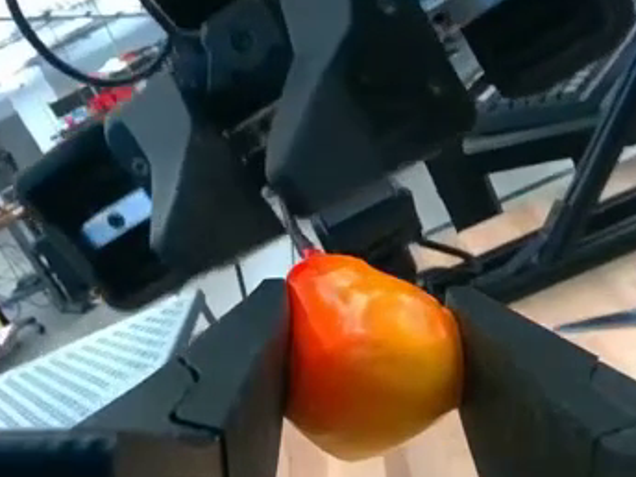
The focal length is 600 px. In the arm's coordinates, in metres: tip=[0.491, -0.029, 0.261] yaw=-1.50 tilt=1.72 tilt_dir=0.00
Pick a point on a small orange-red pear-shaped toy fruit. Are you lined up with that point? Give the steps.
Small orange-red pear-shaped toy fruit: pixel (376, 366)
Going straight down, the gripper lands at: (369, 307)
Gap right in the picture ~ -0.001 m
Gap up in the picture ~ -0.022 m
Picture right, in the arm's axes = (cos(yaw), sin(yaw)) = (cos(-1.50), sin(-1.50)) = (0.071, -0.997)
Picture up, in the arm's axes = (-sin(yaw), cos(yaw)) = (0.997, 0.071)
Move = gap right * picture right + gap up * picture up = -0.001 * (0.071, -0.997) + (-0.022) * (0.997, 0.071) = (-0.022, -0.001) m
Goal = tip + move = (0.491, -0.029) + (-0.022, -0.001) = (0.469, -0.030) m
Distance to move = sqrt((-0.022)**2 + (-0.001)**2) = 0.022 m
Lined up (within 0.02 m)? 0.022 >= 0.02, so no
